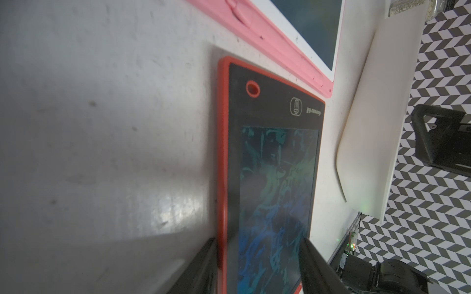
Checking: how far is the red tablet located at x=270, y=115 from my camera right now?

9.6 centimetres

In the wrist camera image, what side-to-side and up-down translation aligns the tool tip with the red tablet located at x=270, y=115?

1.4 centimetres to the right and 6.4 centimetres up

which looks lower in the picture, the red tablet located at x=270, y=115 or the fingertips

the fingertips

